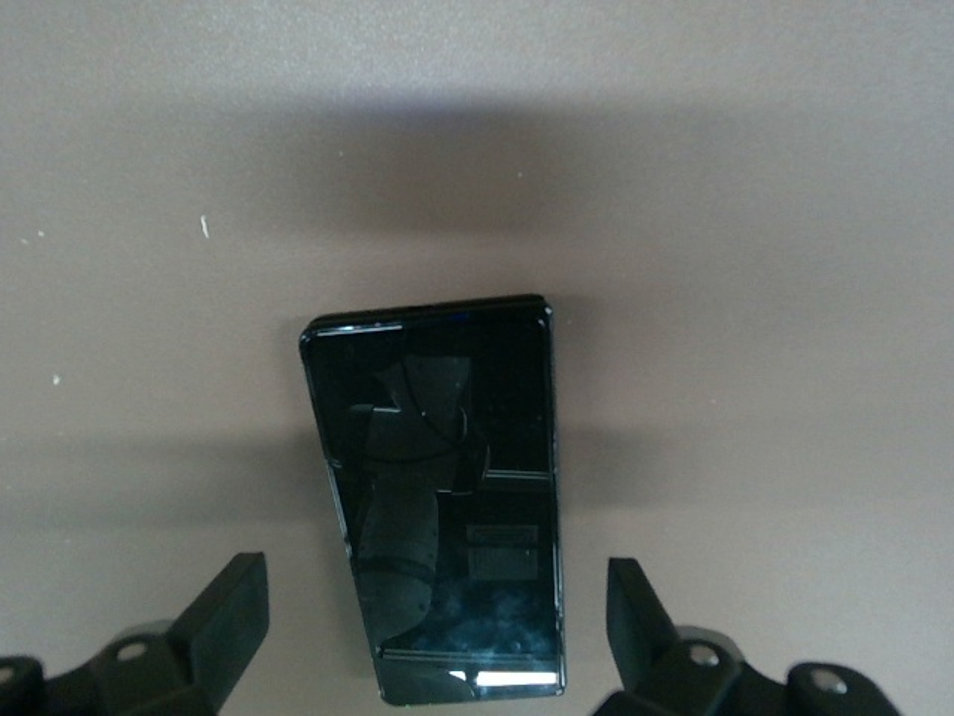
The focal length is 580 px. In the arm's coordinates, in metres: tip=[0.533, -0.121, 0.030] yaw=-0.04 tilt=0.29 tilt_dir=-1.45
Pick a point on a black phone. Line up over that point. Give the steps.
Black phone: at (441, 494)
Spot straight below the gripper: (442, 516)
Error right in the image: about 0.000 m
Error up in the image: about 0.008 m
Image right, in the arm's axes = (cos(yaw), sin(yaw)) = (cos(-0.04), sin(-0.04)) = (0.999, -0.040)
Image up, in the arm's axes = (-sin(yaw), cos(yaw)) = (0.040, 0.999)
Move = error right * image right + error up * image up = 0.000 * (0.999, -0.040) + 0.008 * (0.040, 0.999) = (0.000, 0.008) m
New position = tip + move = (0.533, -0.121) + (0.000, 0.008) = (0.533, -0.113) m
Distance to move = sqrt(0.000^2 + 0.008^2) = 0.008 m
Already lined up (within 0.02 m)? 0.008 < 0.02, so yes
